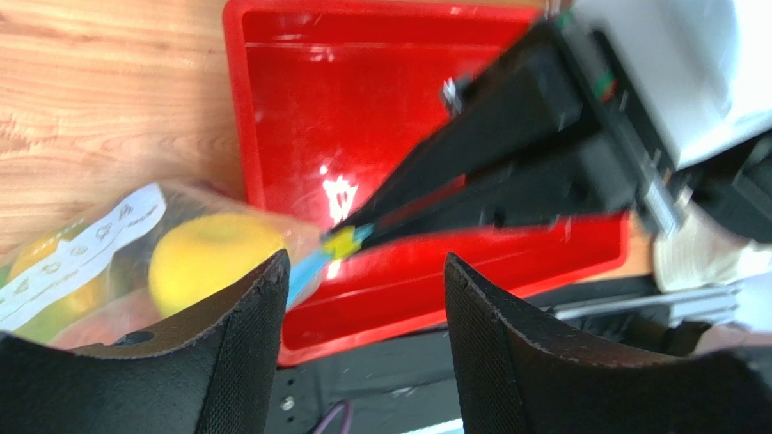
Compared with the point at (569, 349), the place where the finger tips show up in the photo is higher.
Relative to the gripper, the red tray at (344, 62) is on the left.
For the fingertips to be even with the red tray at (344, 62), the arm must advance 29.4cm.
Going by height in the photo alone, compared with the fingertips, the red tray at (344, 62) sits higher.
